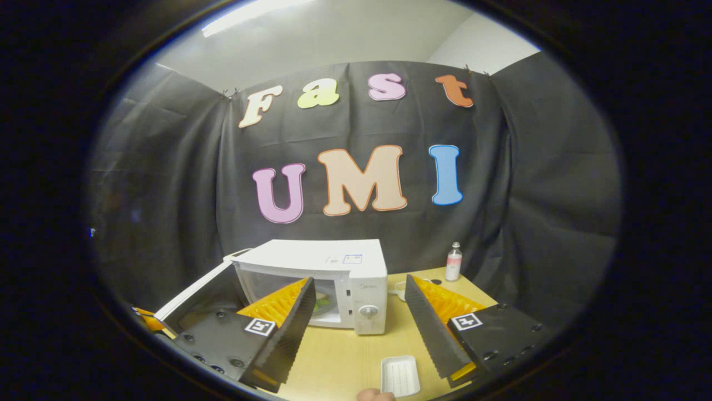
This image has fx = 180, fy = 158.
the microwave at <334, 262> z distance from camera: 16.5 inches
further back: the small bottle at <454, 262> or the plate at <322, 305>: the small bottle
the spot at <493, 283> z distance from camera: 28.7 inches
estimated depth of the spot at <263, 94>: 30.1 inches
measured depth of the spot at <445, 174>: 28.9 inches
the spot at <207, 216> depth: 27.8 inches
